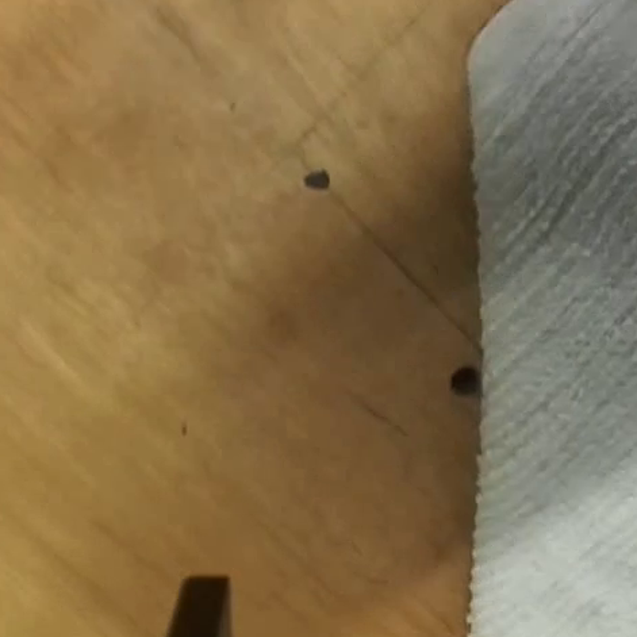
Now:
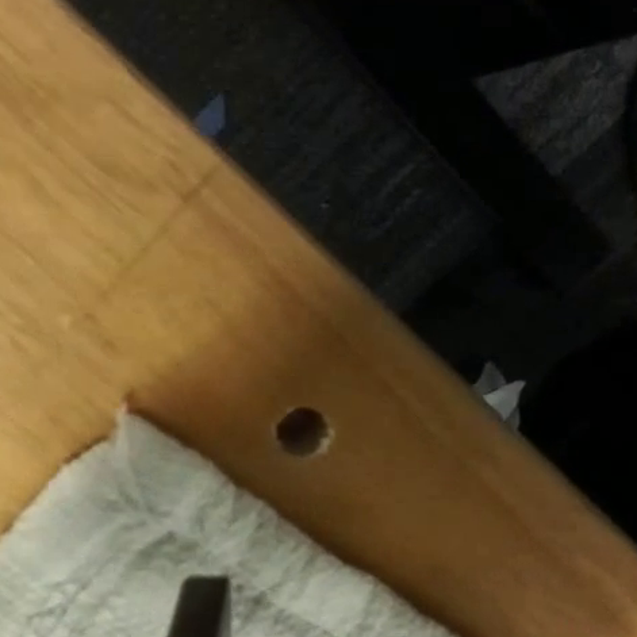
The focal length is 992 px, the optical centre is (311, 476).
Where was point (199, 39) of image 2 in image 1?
out of view
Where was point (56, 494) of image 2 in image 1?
out of view
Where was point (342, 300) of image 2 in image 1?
out of view
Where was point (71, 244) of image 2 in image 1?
out of view
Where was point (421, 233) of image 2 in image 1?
out of view
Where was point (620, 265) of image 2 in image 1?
out of view
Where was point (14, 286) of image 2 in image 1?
out of view
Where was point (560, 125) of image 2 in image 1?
out of view
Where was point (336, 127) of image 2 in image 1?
out of view
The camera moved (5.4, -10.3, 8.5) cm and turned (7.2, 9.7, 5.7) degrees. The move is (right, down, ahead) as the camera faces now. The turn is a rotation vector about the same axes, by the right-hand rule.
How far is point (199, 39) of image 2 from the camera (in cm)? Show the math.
In image 1: out of view, so can't triangulate
Depth by eye ≈ 90.7 cm
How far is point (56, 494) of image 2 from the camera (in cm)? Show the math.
In image 1: out of view, so can't triangulate
Depth by eye ≈ 17.2 cm
